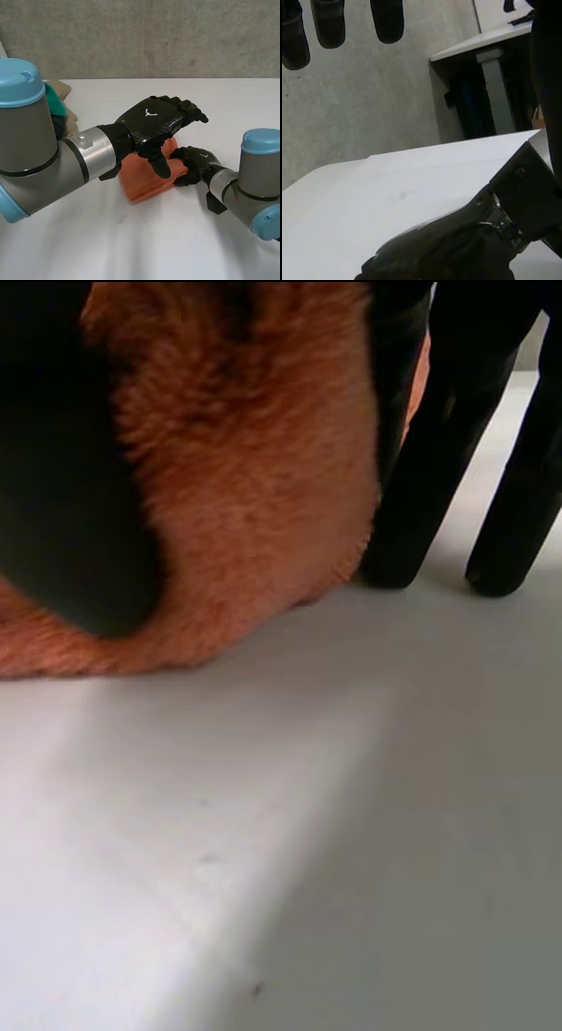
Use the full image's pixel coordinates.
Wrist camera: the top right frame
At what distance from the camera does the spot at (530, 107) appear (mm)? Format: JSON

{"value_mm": 1880}

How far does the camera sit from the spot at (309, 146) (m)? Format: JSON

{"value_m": 0.931}

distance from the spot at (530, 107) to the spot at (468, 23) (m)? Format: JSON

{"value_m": 0.901}

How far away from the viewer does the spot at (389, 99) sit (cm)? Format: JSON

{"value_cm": 136.0}

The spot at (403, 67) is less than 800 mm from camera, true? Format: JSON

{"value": false}

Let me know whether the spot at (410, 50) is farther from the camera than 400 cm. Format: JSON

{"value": false}

